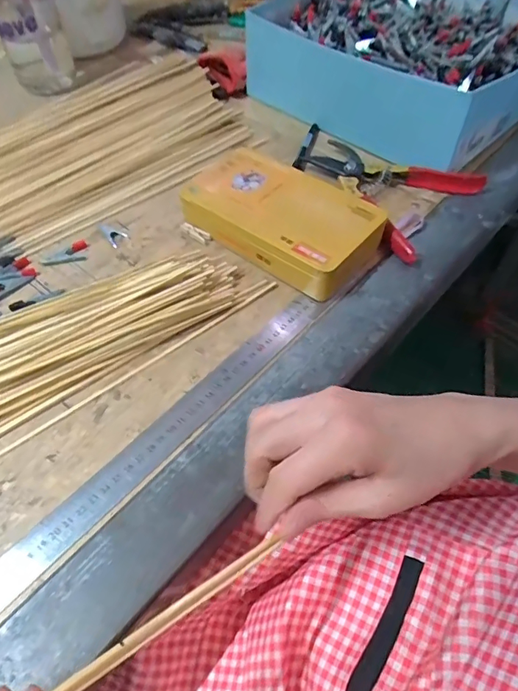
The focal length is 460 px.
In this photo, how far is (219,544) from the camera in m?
0.302

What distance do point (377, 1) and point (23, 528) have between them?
2.264 feet

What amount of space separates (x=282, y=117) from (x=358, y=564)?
512 millimetres

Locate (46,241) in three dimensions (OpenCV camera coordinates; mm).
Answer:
(-212, -104, 457)

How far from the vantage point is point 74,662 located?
0.258m

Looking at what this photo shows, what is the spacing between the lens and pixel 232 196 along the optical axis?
44.9 centimetres

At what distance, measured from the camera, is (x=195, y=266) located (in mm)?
402

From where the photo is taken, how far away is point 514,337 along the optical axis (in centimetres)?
116.6

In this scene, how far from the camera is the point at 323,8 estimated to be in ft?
1.933

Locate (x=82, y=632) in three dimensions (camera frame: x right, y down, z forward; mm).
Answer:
(-103, 167, 267)

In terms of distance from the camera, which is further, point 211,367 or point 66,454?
point 211,367

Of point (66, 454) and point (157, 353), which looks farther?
point (157, 353)

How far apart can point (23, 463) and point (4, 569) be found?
0.230 feet

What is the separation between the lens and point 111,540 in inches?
11.64

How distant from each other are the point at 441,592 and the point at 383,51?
54.7cm

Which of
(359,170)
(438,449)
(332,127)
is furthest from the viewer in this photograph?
(332,127)

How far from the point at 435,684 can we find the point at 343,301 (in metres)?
0.278

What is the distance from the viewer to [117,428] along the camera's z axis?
346mm

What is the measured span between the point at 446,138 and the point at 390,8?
0.593ft

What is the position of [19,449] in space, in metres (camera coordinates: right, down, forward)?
(-0.175, 0.076, 0.334)

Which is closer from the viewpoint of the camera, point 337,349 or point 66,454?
point 66,454

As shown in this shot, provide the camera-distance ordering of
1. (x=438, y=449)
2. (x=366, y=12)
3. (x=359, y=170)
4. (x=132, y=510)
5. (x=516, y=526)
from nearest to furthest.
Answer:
(x=438, y=449) → (x=132, y=510) → (x=516, y=526) → (x=359, y=170) → (x=366, y=12)

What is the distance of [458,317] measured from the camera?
1163mm
